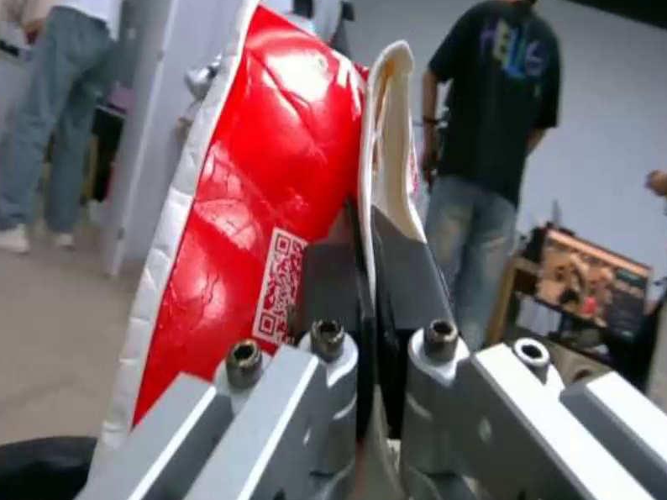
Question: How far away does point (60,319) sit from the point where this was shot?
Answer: ~131.3 centimetres

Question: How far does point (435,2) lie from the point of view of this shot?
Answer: ~400.2 centimetres

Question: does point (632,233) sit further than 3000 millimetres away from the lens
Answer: yep

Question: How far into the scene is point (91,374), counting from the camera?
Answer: ~110.2 centimetres

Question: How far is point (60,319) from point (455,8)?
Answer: ~390.1 centimetres

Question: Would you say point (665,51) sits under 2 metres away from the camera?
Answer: nope

